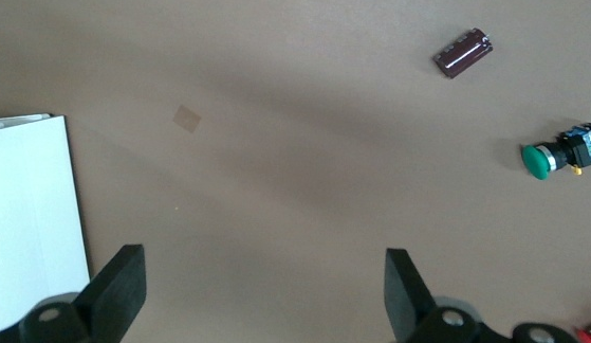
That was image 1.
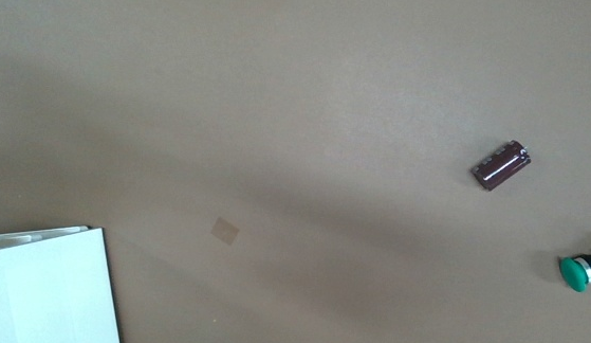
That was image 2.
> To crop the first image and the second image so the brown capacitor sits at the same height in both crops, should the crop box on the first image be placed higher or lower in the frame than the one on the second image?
Higher.
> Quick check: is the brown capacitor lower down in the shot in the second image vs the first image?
Yes.
